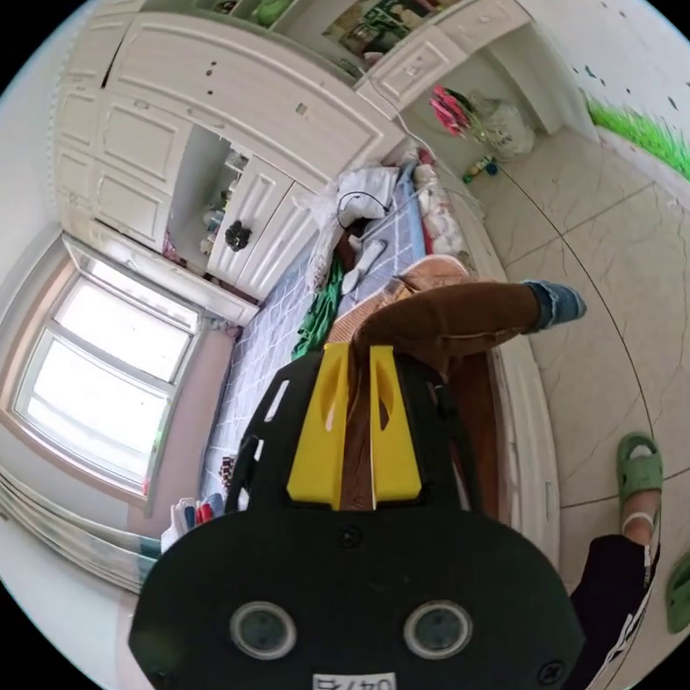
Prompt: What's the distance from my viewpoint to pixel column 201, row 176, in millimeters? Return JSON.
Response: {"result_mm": 1358}

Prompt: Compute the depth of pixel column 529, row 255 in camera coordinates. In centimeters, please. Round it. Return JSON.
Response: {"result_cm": 86}

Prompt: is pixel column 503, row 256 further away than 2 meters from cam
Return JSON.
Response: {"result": false}

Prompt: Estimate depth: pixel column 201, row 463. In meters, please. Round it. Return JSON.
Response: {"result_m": 1.82}

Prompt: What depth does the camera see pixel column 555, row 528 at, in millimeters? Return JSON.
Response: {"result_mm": 378}

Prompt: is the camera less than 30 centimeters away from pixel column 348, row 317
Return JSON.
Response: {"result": false}

